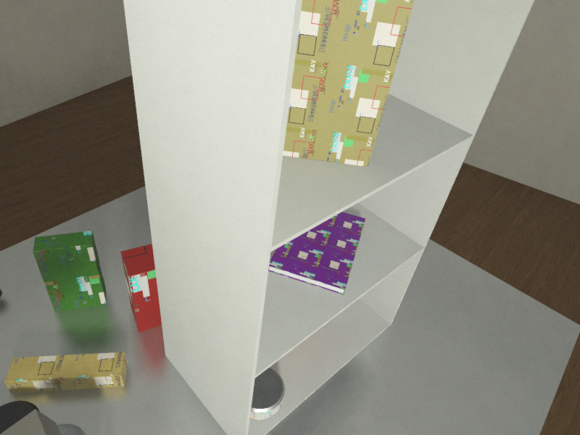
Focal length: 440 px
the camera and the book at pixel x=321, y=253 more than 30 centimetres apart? Yes.
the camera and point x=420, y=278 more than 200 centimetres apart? No.
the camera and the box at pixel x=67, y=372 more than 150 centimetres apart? No.
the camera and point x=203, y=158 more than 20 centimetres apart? Yes.
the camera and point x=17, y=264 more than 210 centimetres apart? No.
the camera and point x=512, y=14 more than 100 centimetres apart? No.
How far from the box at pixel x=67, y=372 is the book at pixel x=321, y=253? 46.4 centimetres.
